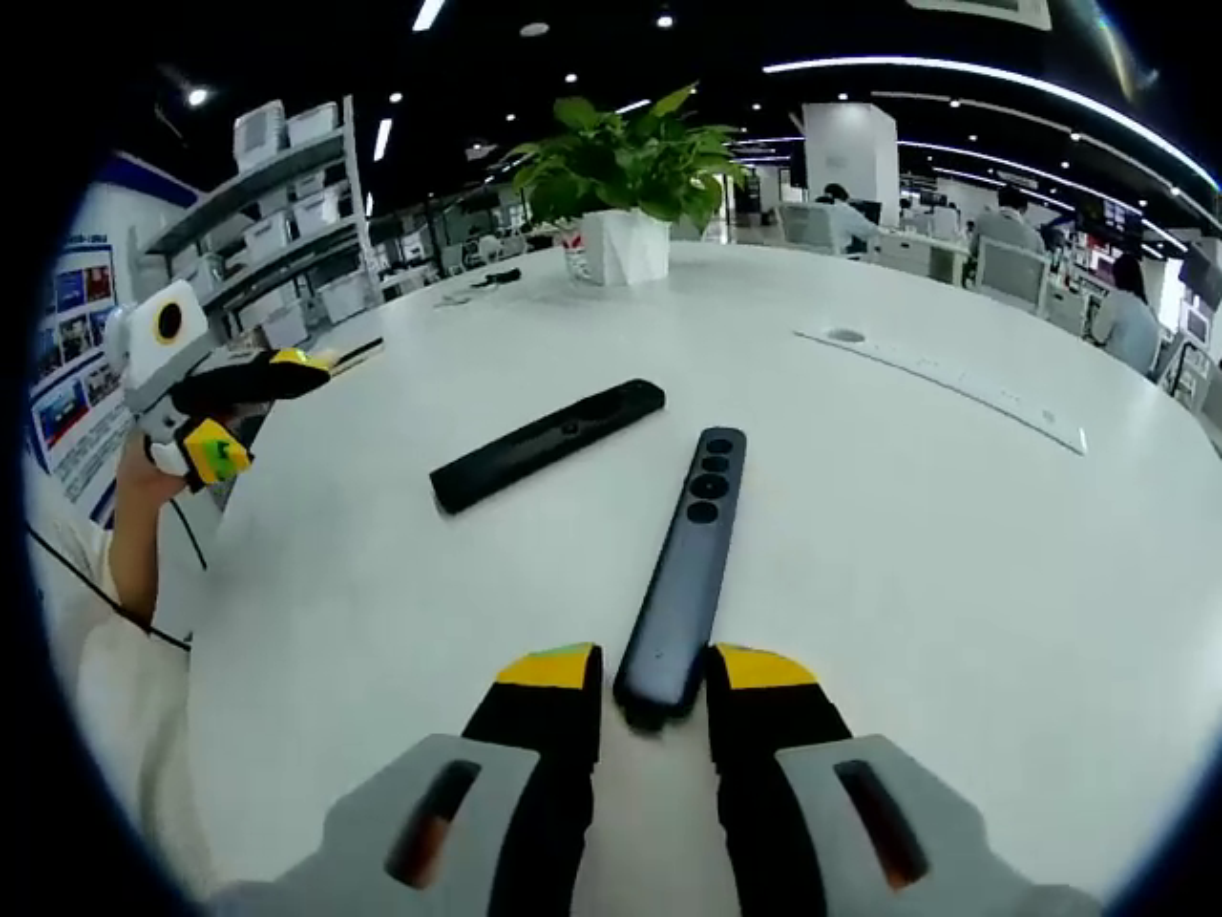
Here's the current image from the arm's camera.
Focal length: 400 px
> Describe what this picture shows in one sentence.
A gripper with yellow-tipped jaws reaches around a slim grey-blue handheld device with a black one lying nearby on a white table, in an office with people at desks in the background.
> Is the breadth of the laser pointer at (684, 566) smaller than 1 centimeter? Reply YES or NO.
NO.
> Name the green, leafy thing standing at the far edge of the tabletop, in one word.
Plant
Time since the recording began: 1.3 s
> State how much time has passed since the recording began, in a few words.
1.3 seconds
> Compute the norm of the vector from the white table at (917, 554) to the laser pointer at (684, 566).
10.2 centimeters.
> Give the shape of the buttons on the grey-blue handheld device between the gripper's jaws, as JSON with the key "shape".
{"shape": "round"}
